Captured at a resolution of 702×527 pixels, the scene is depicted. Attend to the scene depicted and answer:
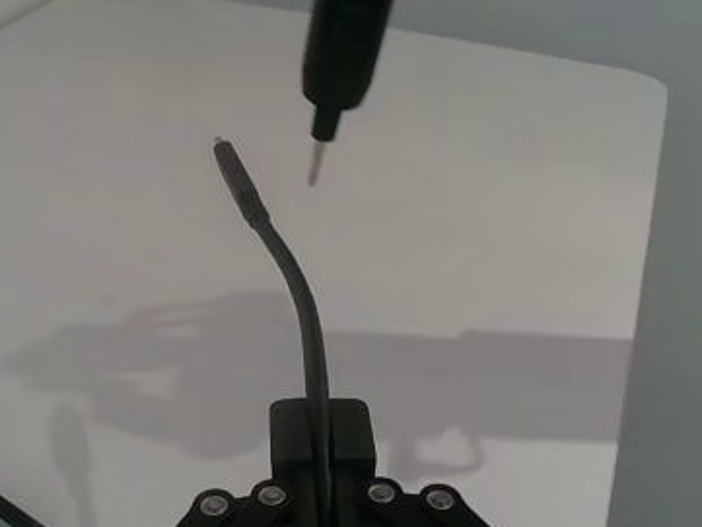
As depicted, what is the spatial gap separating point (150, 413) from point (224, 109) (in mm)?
305

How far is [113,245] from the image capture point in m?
0.423

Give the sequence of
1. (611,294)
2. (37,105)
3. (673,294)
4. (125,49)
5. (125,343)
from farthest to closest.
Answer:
(673,294) > (125,49) > (37,105) > (611,294) > (125,343)

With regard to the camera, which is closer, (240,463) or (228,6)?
(240,463)

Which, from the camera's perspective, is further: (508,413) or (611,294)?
(611,294)

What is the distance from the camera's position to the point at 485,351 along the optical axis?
37.4 centimetres

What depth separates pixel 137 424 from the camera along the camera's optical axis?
0.319 m

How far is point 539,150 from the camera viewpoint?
1.809ft

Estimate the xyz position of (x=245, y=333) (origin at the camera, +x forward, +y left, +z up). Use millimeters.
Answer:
(372, 52, -34)

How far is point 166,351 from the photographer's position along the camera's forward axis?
0.357 meters

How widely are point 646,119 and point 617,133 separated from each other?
0.126ft

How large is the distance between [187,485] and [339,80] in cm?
16.4

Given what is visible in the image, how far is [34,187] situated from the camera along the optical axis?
1.530ft

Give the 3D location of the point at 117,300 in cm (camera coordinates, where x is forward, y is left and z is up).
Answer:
(38.5, 12.0, -1.9)

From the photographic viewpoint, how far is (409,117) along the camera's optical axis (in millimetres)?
578

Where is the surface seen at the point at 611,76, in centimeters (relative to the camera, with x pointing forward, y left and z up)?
(66.8, -21.4, 15.3)

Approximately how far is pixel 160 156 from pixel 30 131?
0.099 meters

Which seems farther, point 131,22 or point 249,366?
point 131,22

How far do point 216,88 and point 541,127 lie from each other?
245mm

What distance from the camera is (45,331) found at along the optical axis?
36.1 cm

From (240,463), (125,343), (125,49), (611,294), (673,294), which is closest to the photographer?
(240,463)

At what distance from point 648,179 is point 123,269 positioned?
345 mm

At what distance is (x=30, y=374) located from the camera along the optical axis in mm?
336
